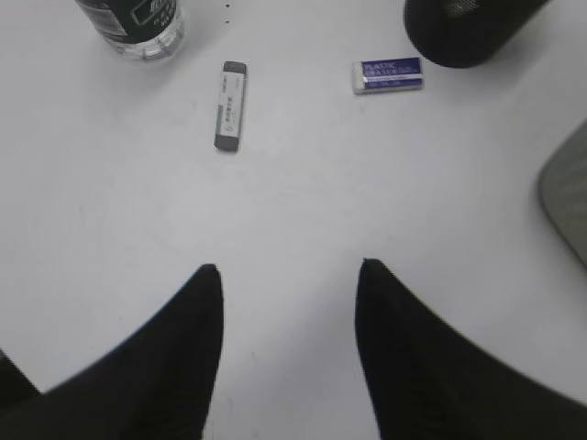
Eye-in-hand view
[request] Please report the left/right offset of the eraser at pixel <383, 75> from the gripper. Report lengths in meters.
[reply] The side offset from the fingertips to the eraser at pixel <383, 75> works out to 0.068 meters right.
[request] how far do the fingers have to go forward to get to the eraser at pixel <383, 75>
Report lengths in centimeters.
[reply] The axial distance from the jaws to the eraser at pixel <383, 75> is 21.8 centimeters.
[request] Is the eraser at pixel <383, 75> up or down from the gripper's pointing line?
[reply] In the gripper frame, the vertical direction toward the eraser at pixel <383, 75> is up.
